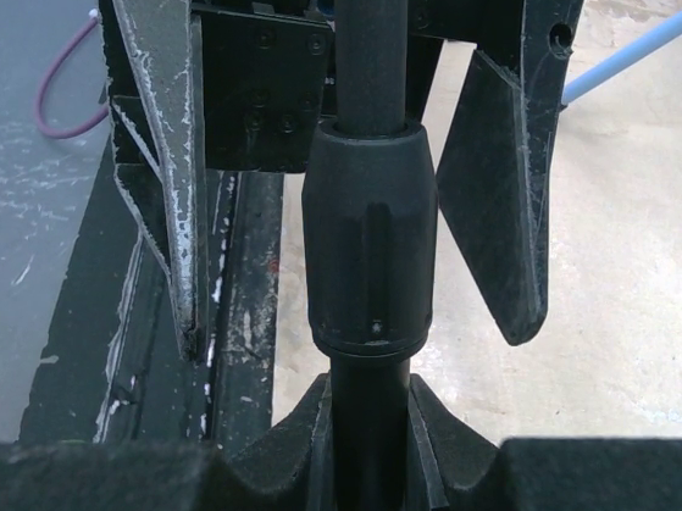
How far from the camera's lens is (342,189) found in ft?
0.28

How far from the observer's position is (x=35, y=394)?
33.9cm

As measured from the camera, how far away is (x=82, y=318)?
0.36m

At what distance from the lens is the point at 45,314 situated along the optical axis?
1.213ft

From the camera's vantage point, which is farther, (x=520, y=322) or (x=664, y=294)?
(x=664, y=294)

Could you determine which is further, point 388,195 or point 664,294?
point 664,294

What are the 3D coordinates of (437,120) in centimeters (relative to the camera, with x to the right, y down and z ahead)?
(8.0, -11.2, 43.4)

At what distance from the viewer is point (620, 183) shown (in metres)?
0.38

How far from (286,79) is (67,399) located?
272 mm

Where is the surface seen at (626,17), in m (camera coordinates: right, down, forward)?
(0.270, -0.225, 0.479)

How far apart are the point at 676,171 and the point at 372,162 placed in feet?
1.28

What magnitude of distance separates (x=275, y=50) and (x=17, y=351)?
30.5cm

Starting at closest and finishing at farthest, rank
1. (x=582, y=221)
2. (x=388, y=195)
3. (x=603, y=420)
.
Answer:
(x=388, y=195)
(x=603, y=420)
(x=582, y=221)

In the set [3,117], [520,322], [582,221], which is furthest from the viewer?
[3,117]

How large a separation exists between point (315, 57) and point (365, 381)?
100 mm

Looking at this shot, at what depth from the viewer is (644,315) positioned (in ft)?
1.07

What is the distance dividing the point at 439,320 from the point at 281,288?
10.9 centimetres

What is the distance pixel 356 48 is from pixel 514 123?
0.07m

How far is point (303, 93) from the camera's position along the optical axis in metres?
0.16

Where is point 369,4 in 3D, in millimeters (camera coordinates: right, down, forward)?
(4, -37, 79)

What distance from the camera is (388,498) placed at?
0.11 m

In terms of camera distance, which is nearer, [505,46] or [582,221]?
[505,46]

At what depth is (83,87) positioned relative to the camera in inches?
19.41
